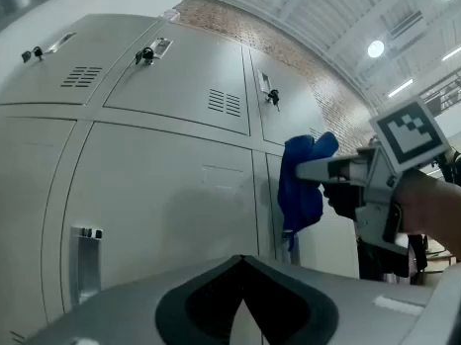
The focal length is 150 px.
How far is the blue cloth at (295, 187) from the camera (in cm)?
23.9
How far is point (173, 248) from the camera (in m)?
0.163
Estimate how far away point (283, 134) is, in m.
0.329
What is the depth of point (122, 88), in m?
0.188
